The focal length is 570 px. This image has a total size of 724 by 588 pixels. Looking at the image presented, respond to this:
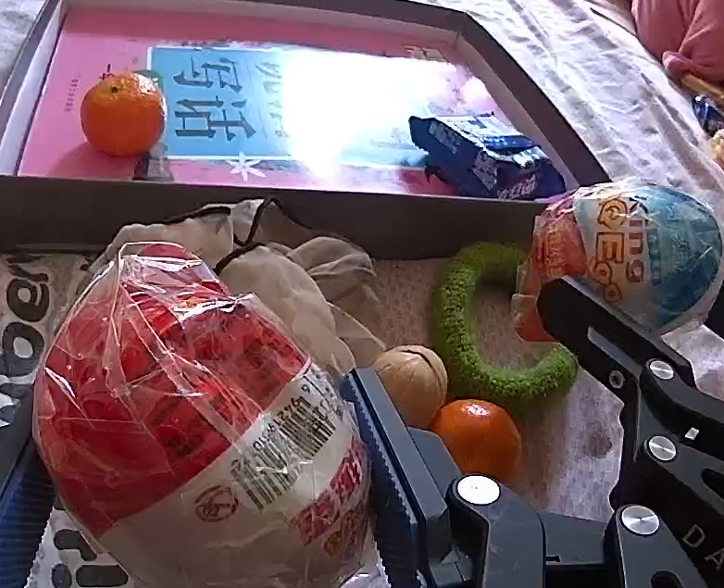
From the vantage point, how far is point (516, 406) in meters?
0.207

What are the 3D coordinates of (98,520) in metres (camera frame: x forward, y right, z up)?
(0.075, -0.037, -0.035)

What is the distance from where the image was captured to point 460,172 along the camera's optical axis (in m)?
0.277

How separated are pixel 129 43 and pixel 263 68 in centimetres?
8.6

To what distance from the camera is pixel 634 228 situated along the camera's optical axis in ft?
0.511

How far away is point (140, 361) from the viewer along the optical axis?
78 mm

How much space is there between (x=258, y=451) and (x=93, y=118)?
0.196 m

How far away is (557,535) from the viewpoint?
0.080m

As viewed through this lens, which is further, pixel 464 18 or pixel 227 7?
pixel 464 18

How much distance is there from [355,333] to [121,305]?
110 mm

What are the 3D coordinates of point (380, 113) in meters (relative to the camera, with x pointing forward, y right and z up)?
(0.320, 0.014, 0.103)

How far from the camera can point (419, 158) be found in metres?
0.300

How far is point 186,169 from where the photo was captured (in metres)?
0.244

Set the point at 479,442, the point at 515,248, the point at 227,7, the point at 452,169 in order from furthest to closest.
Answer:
the point at 227,7
the point at 452,169
the point at 515,248
the point at 479,442

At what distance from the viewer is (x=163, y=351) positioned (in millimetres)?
80

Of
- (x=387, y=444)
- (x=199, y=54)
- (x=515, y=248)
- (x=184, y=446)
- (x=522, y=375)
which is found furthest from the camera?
(x=199, y=54)

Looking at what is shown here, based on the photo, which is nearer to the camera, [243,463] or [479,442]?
[243,463]

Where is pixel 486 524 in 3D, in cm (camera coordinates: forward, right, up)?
(7.7, 1.9, -3.3)

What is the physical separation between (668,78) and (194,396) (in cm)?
74.7

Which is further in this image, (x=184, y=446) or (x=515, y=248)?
(x=515, y=248)

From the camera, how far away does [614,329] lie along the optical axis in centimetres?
15.1

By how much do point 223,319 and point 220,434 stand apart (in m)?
0.019

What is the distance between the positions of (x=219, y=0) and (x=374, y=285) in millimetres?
260
